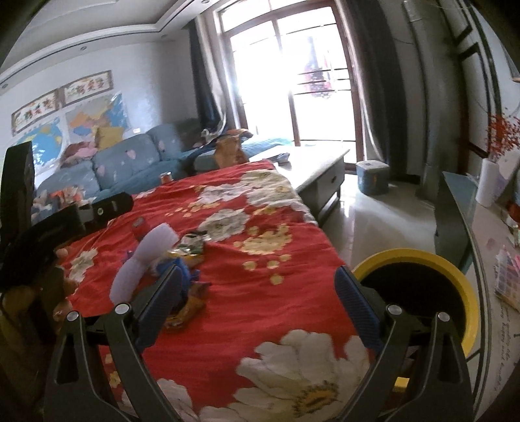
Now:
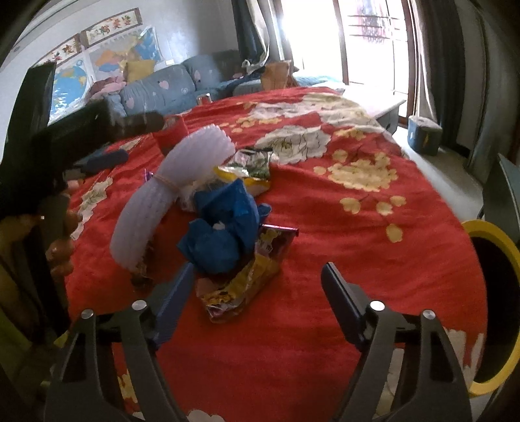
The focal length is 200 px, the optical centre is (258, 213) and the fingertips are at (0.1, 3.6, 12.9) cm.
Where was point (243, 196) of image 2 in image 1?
[181, 267]
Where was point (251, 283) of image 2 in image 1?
[187, 311]
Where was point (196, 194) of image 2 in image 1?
[158, 265]
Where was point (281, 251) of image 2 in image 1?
[203, 294]
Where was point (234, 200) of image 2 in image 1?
[177, 269]
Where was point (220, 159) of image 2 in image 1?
[169, 245]
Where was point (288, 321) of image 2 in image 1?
[208, 329]
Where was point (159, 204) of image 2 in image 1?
[138, 272]
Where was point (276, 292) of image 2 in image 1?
[203, 316]
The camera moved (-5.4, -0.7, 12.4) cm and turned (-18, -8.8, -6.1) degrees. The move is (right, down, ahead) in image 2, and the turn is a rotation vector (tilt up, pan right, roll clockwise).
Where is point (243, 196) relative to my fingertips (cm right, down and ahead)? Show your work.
In image 1: (181, 267)
Lens distortion: too large to triangulate
Depth by eye ~ 14.2 cm
Right of the camera = (x - centre x) * depth / focal length = (243 - 258) * 14.2 / 200 = -1.1 cm
Down from the camera = (y - centre y) * depth / focal length = (196 - 213) * 14.2 / 200 = -1.2 cm
From the fingertips = (right, down, depth) - fingertips = (-1.1, -1.2, 14.2) - (0.1, 3.6, 12.9) = (-1.2, -4.8, 1.3) cm
Between the fingers? no
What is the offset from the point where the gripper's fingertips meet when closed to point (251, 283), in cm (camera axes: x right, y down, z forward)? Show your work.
In image 1: (187, 311)
Lens distortion: too large to triangulate
Depth by eye ~ 12.5 cm
Right of the camera = (x - centre x) * depth / focal length = (251 - 258) * 12.5 / 200 = -0.4 cm
Down from the camera = (y - centre y) * depth / focal length = (283 - 213) * 12.5 / 200 = 4.4 cm
From the fingertips = (right, down, depth) - fingertips = (-0.4, 4.4, 12.5) - (0.1, 3.6, 12.9) = (-0.5, 0.8, -0.4) cm
Between the fingers? yes
